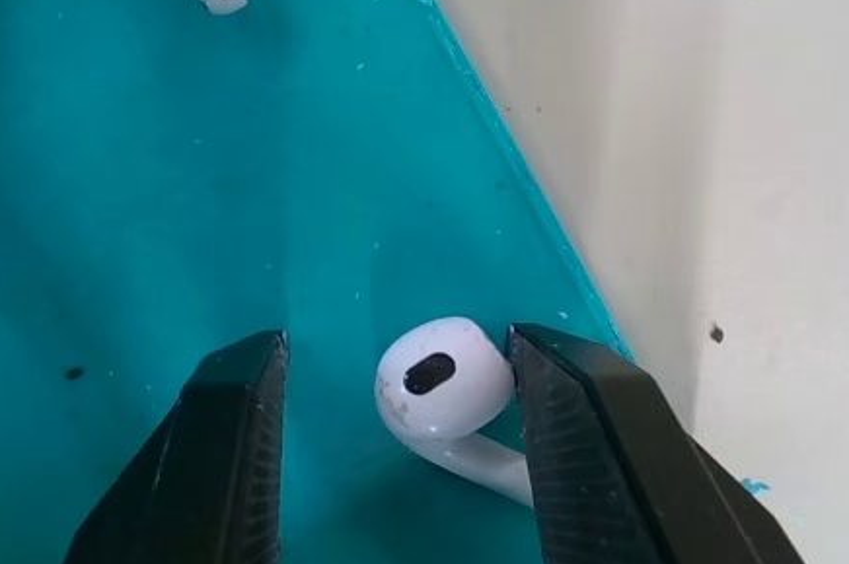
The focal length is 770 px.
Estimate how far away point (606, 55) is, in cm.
11.3
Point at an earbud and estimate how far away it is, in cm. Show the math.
Position in the image: (444, 380)
Endpoints: (387, 426), (503, 409)
Span in the image = sqrt((503 - 387)^2 + (426 - 409)^2) = 117 px
Physical span ≈ 1.5 cm
Distance = focal length * physical span / span in the image = 770 * 1.5 / 117 = 9.9 cm
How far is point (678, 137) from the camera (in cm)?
11.4
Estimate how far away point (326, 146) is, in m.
0.108
